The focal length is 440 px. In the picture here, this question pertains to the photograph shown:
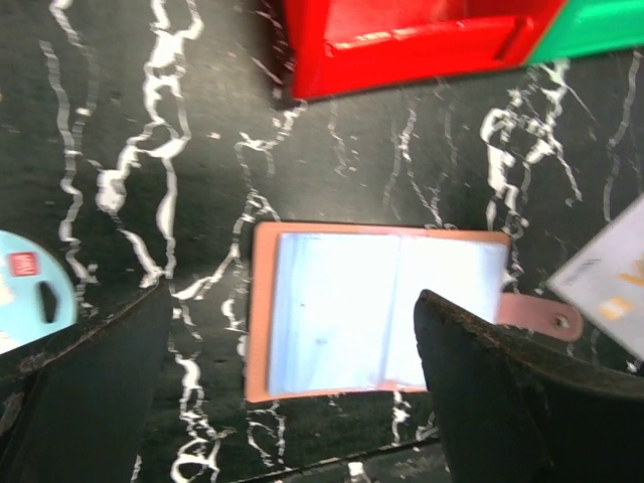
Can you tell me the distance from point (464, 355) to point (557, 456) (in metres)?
0.038

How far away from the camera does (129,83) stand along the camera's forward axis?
19.8 centimetres

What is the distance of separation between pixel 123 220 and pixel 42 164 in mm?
44

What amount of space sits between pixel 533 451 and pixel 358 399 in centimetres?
21.0

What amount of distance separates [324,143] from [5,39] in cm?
15.3

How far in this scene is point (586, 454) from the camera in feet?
0.209

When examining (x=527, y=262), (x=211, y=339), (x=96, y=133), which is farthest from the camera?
(x=527, y=262)

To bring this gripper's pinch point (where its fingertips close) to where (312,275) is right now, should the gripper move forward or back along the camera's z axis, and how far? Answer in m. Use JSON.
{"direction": "forward", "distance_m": 0.094}

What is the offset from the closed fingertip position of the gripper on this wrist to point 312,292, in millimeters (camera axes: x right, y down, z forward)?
(6, 9, 96)

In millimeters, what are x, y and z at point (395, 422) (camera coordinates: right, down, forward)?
(49, 120, 289)

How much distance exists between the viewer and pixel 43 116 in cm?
19.0

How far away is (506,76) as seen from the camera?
0.258 m

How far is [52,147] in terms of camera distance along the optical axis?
0.636ft

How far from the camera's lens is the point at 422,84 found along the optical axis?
0.797ft

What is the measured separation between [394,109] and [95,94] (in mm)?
152

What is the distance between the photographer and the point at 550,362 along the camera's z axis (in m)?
0.085

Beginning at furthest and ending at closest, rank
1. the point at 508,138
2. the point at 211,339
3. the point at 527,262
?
1. the point at 527,262
2. the point at 508,138
3. the point at 211,339

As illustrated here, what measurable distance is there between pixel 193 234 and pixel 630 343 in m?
0.212

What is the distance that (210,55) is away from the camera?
0.207m

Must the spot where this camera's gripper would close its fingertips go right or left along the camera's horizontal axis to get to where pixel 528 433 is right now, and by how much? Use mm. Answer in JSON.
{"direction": "right", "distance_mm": 48}

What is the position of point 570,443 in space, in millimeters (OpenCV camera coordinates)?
(38, 31, 67)

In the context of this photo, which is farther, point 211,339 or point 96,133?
point 211,339

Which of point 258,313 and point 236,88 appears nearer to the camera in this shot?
point 236,88

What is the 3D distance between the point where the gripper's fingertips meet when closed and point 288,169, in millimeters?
100

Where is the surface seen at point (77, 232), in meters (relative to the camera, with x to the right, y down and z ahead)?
(-0.120, -0.004, 0.205)

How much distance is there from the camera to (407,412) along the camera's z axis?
0.952 ft
